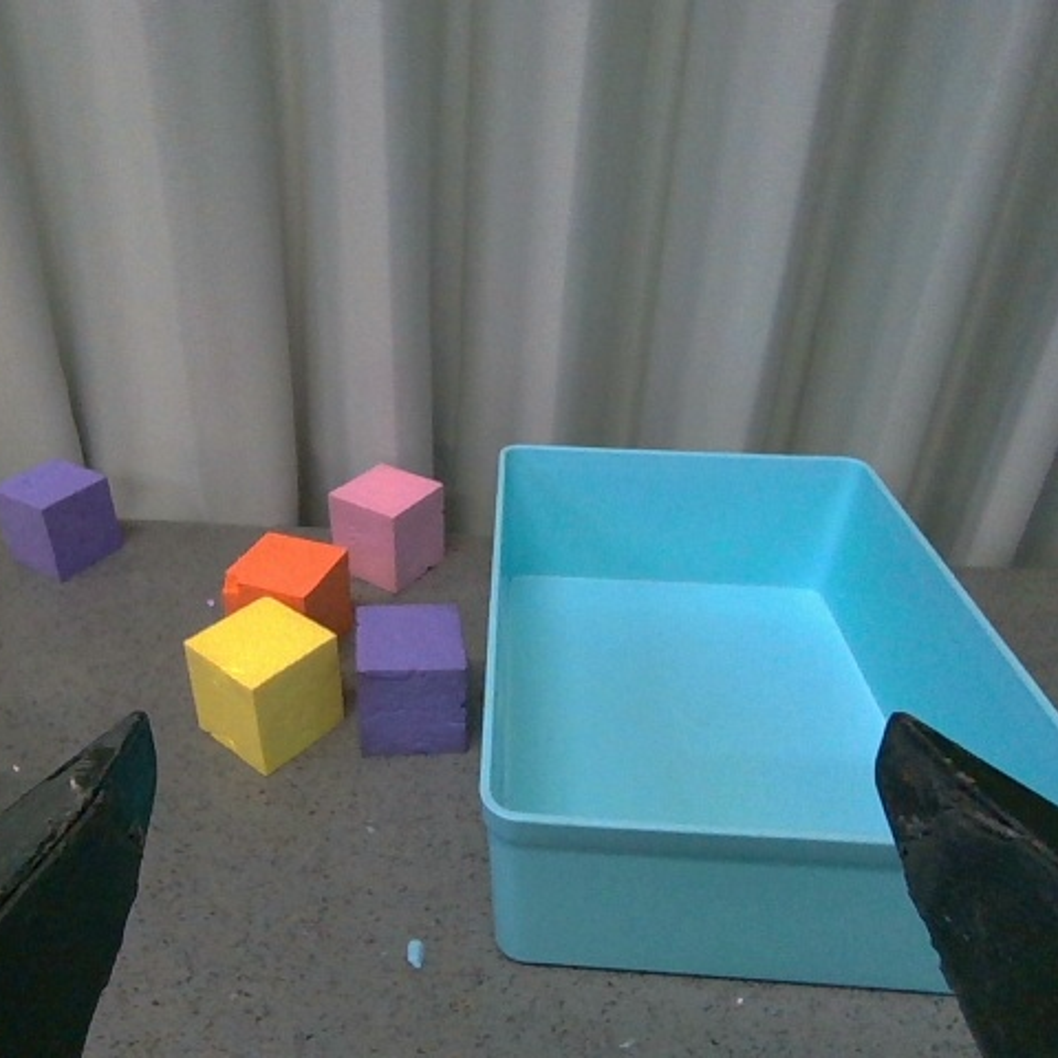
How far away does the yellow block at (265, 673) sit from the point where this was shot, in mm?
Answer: 447 mm
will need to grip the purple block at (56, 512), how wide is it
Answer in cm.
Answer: 8.3 cm
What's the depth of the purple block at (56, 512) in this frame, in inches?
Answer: 24.6 in
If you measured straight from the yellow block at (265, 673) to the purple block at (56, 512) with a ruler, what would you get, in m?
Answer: 0.270 m
